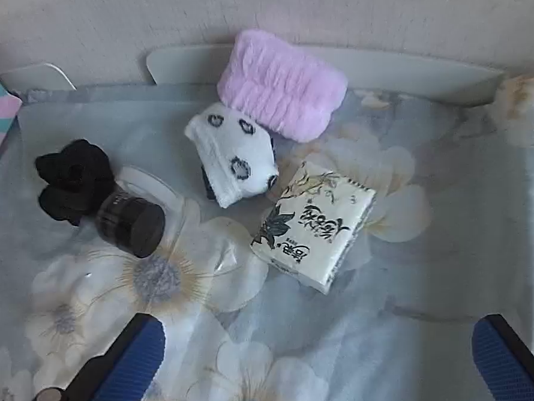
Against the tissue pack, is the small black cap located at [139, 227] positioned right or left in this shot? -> left
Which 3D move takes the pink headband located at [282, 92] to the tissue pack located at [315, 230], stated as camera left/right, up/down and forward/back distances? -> right by 1.8 cm, down by 7.5 cm, back by 1.4 cm
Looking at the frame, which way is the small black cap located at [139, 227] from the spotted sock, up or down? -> down
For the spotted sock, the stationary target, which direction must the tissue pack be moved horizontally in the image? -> left
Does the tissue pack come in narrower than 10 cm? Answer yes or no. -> yes
